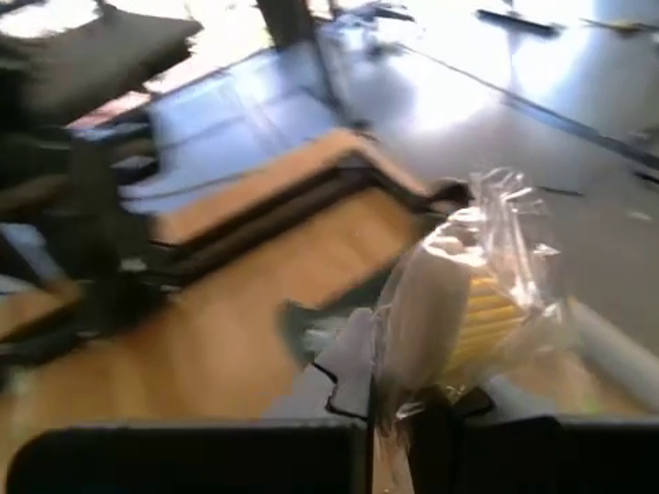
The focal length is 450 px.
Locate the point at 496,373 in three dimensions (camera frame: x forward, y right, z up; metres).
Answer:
(0.071, 0.027, -0.021)

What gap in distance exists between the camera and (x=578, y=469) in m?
0.034

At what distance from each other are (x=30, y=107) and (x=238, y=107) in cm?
301.7

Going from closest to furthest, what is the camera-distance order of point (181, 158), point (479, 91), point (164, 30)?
1. point (164, 30)
2. point (479, 91)
3. point (181, 158)

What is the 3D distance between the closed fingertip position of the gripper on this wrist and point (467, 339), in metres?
0.040

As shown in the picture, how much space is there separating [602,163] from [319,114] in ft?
5.189

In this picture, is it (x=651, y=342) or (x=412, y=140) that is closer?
(x=651, y=342)

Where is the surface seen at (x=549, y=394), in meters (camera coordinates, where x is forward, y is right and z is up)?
(0.350, 0.178, -0.119)

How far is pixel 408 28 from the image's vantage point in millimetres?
3275

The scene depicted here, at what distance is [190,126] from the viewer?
313.8 centimetres

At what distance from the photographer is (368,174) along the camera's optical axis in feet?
2.080

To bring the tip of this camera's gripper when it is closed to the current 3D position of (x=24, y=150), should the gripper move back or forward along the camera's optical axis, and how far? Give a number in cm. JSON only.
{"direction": "forward", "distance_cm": 16.3}

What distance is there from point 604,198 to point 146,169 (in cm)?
176.2

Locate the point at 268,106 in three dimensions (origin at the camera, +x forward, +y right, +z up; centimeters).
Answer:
(300.9, -40.9, 95.1)

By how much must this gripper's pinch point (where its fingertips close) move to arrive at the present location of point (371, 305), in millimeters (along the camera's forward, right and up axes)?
(334, 28, -40)

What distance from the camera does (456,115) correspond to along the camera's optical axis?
2.301m

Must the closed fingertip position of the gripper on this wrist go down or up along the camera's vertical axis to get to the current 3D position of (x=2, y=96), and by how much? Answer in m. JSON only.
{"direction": "up", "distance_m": 0.103}

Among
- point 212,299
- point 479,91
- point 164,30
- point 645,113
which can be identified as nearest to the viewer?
point 212,299

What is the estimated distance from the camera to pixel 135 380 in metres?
0.504

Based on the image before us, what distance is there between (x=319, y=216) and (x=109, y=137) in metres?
0.356

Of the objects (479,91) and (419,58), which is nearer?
(479,91)

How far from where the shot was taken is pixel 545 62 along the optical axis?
2.443 m

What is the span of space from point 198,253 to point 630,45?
2729mm

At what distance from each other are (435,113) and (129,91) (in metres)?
1.813

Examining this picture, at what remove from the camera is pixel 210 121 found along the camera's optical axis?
308.5 cm

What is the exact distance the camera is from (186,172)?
8.690 feet

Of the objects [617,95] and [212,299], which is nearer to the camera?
[212,299]
